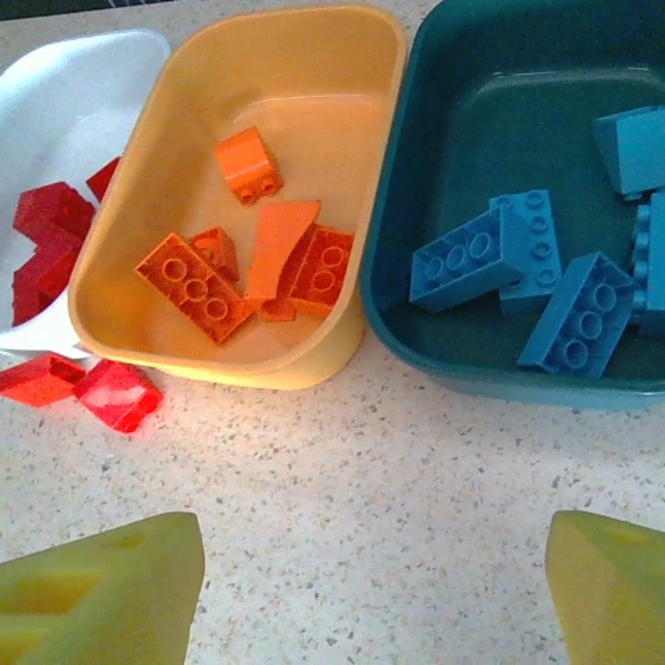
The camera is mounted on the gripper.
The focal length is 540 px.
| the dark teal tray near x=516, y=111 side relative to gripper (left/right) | right |
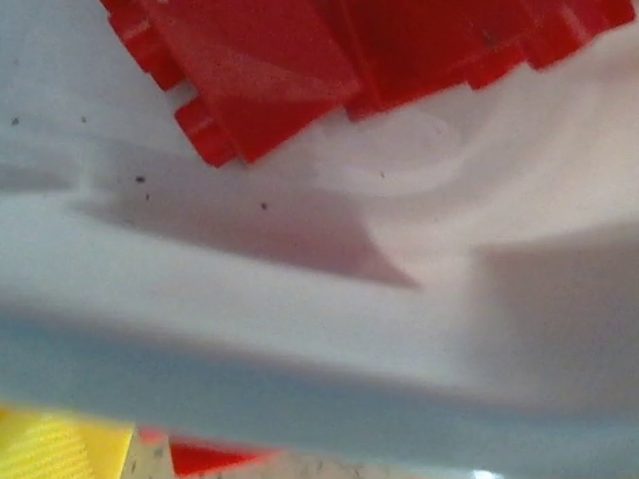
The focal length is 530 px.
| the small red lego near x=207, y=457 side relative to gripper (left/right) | left |
